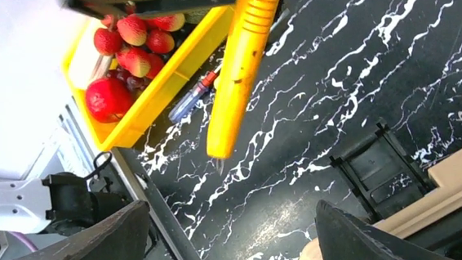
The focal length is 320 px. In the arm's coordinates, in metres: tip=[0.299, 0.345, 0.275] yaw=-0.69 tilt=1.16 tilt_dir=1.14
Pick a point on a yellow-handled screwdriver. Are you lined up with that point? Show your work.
Yellow-handled screwdriver: at (256, 4)
Where the gripper would land if lowered vertically: (354, 226)
Offset right in the picture ≈ 0.023 m (measured in the arm's xy plane; from this camera angle, the point appears left of the landing spot)
Offset up in the picture ≈ 0.088 m
Picture right, in the arm's axes = (cos(yaw), sin(yaw)) = (cos(-0.69), sin(-0.69)) = (0.771, -0.637)
Picture up, in the arm's axes = (-sin(yaw), cos(yaw)) = (0.637, 0.771)
Move = offset right · picture right + offset up · picture up = 0.023 · (0.771, -0.637) + 0.088 · (0.637, 0.771) = (0.074, 0.053) m
New position = tip + move = (0.299, 0.345) + (0.074, 0.053) = (0.373, 0.398) m
Distance to move = √(0.074² + 0.053²) = 0.091 m
Lined up (within 0.02 m)? 0.091 ≥ 0.02, so no
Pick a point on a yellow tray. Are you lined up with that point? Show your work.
Yellow tray: at (122, 133)
Where the gripper would land if lowered vertically: (354, 226)
Offset right in the picture ≈ -0.338 m
Offset up in the picture ≈ 0.155 m
Picture right, in the arm's axes = (cos(yaw), sin(yaw)) = (cos(-0.69), sin(-0.69)) = (0.771, -0.637)
Picture up, in the arm's axes = (-sin(yaw), cos(yaw)) = (0.637, 0.771)
Move = offset right · picture right + offset up · picture up = -0.338 · (0.771, -0.637) + 0.155 · (0.637, 0.771) = (-0.162, 0.335) m
New position = tip + move = (0.299, 0.345) + (-0.162, 0.335) = (0.137, 0.680) m
Distance to move = √((-0.162)² + 0.335²) = 0.372 m
Lined up (within 0.02 m)? 0.372 ≥ 0.02, so no
